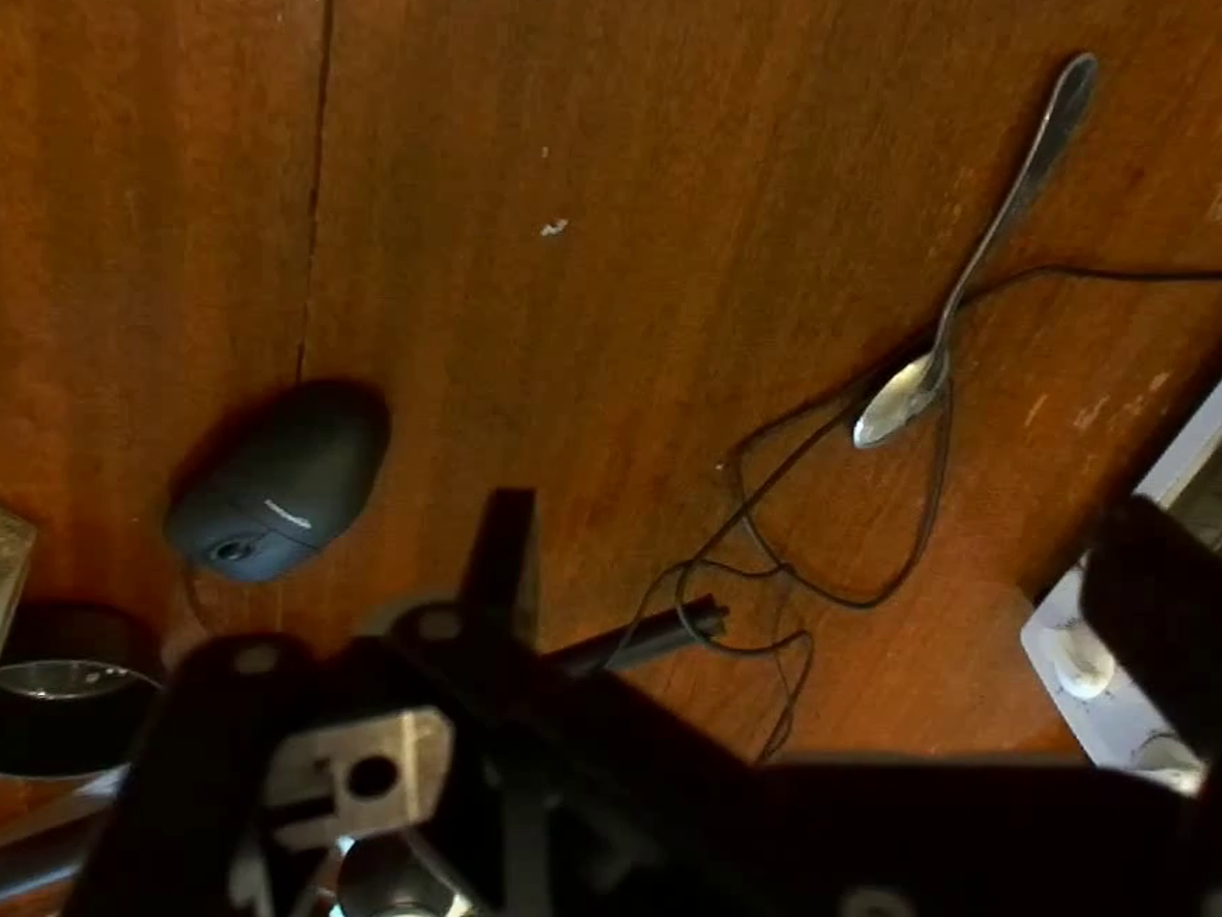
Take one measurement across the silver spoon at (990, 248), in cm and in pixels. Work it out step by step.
Actual size ≈ 19.2 cm
Edges: (874, 447), (1097, 68)
Size in the image = √((1097 − 874)² + (447 − 68)²) = 440 px
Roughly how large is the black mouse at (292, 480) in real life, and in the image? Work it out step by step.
Actual size ≈ 9.5 cm
Edges: (205, 568), (377, 396)
Size in the image = √((377 − 205)² + (568 − 396)²) = 243 px
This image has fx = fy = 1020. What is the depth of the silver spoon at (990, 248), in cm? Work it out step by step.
Distance = focal length × actual size / size in the image = 1020 × 19.2 / 440 = 44.5 cm
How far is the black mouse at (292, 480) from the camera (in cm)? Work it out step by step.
Distance = focal length × actual size / size in the image = 1020 × 9.5 / 243 = 39.9 cm
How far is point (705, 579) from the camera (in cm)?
54.5
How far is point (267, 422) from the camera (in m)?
0.403
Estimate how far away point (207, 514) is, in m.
0.395
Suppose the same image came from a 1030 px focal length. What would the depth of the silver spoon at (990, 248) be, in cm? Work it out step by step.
Distance = focal length × actual size / size in the image = 1030 × 19.2 / 440 = 44.9 cm
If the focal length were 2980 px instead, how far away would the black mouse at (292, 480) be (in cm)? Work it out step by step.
Distance = focal length × actual size / size in the image = 2980 × 9.5 / 243 = 116.5 cm
